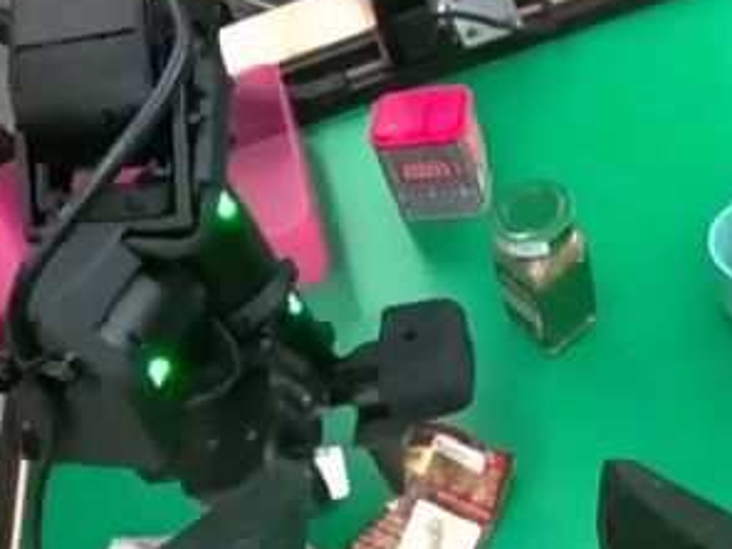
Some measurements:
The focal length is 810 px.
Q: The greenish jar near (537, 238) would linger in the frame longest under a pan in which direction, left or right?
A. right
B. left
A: A.
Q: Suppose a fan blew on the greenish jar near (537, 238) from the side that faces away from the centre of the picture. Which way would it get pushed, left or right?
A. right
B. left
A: B.
